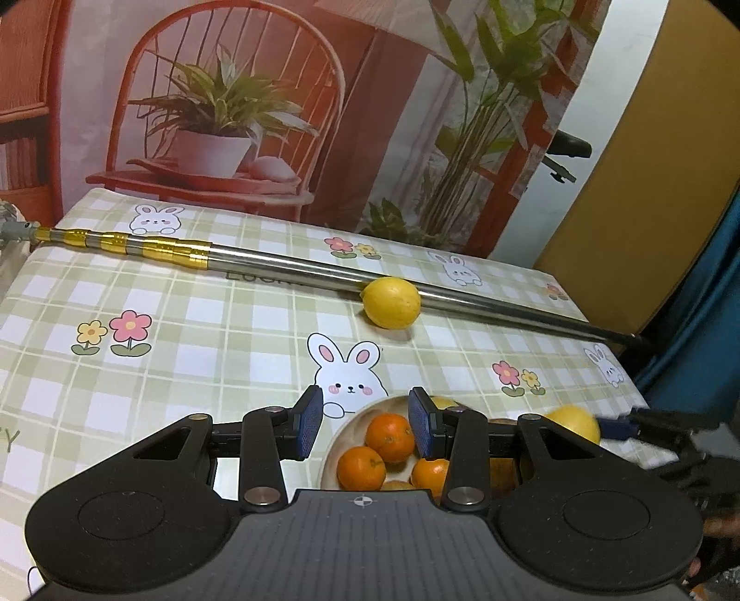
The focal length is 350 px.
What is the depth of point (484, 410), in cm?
33.1
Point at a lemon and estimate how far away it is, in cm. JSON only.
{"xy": [391, 301], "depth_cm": 34.6}
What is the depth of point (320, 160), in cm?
60.0
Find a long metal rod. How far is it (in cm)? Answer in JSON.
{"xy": [186, 253], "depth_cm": 32.3}
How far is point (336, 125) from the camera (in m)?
0.557
